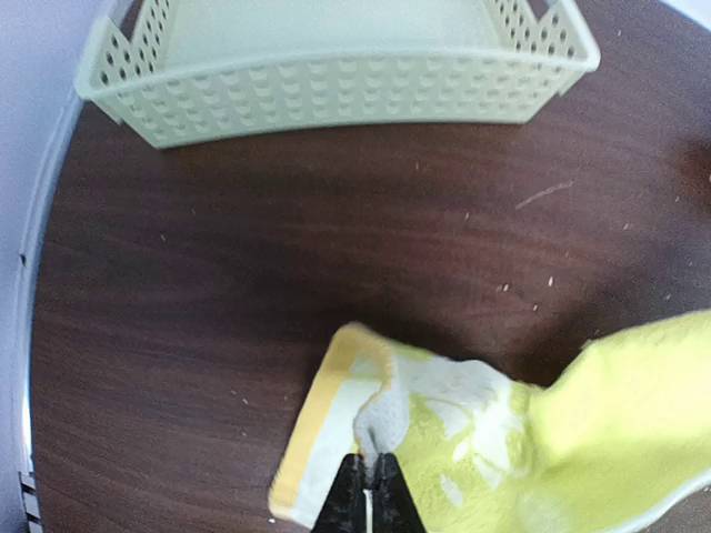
front-most of point (119, 283), point (622, 170): point (119, 283)
farther object (point (506, 82) | point (217, 224)): point (217, 224)
viewer distance to point (206, 329): 0.210 m
point (206, 329)–point (100, 72) distance: 0.165 m
dist point (386, 245) to point (506, 82): 0.123 m
